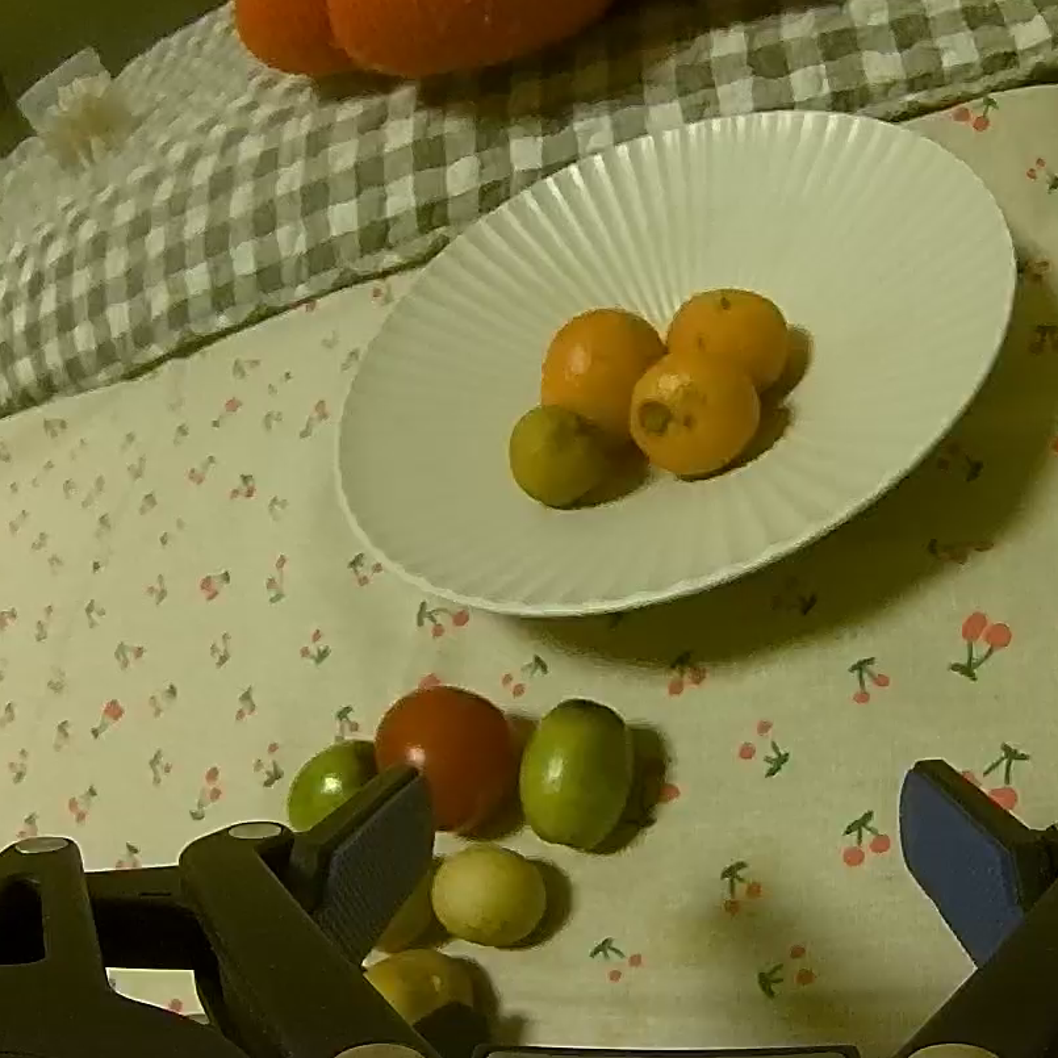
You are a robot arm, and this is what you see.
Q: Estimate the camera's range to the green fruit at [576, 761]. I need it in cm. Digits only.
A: 21.9
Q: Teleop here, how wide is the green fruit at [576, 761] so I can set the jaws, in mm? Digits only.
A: 26
